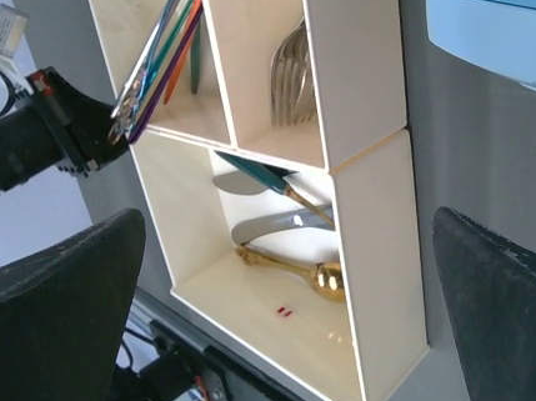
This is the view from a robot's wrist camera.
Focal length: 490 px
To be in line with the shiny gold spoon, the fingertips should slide 22 millimetres right.
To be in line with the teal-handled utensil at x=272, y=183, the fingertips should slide 16 millimetres left.
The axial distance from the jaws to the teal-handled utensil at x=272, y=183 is 138 millimetres.
